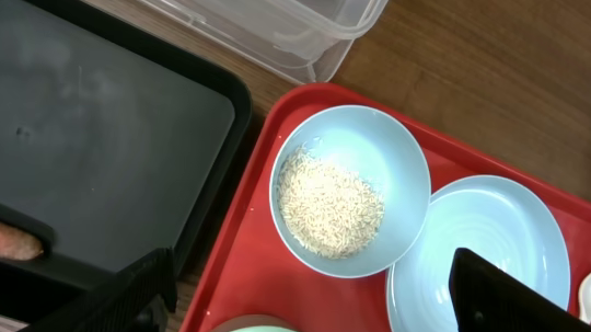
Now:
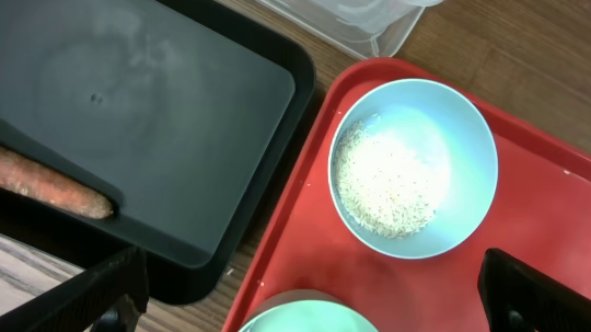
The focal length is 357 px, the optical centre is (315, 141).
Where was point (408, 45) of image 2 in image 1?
[343, 70]
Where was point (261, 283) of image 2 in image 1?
[207, 312]
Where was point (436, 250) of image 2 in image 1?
[378, 267]
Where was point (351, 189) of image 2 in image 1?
[295, 213]
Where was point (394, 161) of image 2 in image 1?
[335, 182]
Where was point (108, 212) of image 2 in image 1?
[38, 251]
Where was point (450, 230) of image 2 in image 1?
[391, 246]
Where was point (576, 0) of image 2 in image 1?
[493, 26]
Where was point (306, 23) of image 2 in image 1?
[244, 51]
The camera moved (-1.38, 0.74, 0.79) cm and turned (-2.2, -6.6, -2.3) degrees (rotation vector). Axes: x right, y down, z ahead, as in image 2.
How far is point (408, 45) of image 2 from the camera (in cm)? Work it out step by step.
Match in image 1: (343, 70)
Lens distortion: small
Without the rotation = (343, 70) rotated by (2.2, 6.6, 2.3) degrees = (389, 56)
Disparity in x = 389 - 408 = -19 px
Pixels from centre = 389 - 315 = 74 px
Depth = (focal length × move right - pixels from centre × move ahead) / disparity = (357 × (-1.38) - 74 × 0.79) / (-19) = (-492.66 - 58.46) / (-19) = -551.12 / (-19) = 29.0 cm
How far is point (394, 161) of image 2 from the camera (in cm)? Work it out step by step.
Match in image 1: (335, 182)
Lens distortion: small
Without the rotation = (335, 182) rotated by (2.2, 6.6, 2.3) degrees = (375, 170)
Disparity in x = 375 - 394 = -19 px
Pixels from centre = 375 - 315 = 60 px
Depth = (focal length × move right - pixels from centre × move ahead) / disparity = (357 × (-1.38) - 60 × 0.79) / (-19) = (-492.66 - 47.4) / (-19) = -540.06 / (-19) = 28.4 cm
